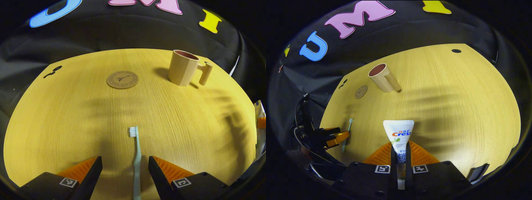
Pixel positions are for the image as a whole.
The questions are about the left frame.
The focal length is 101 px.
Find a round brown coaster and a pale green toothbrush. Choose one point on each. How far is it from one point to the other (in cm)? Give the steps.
Round brown coaster: at (122, 80), depth ≈ 27.8 cm
Pale green toothbrush: at (136, 165), depth ≈ 14.3 cm
Gap across the image ≈ 20.6 cm
Depth gap = 27.8 − 14.3 = 13.5 cm
Total distance = √(gap across the image² + depth gap²) = √(20.6² + 13.5²) = 24.6 cm
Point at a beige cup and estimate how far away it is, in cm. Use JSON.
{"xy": [183, 67], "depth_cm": 20.1}
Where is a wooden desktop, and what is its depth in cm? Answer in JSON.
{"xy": [65, 117], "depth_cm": 20.7}
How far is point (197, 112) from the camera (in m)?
0.207
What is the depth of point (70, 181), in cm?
6.2
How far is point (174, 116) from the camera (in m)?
0.202
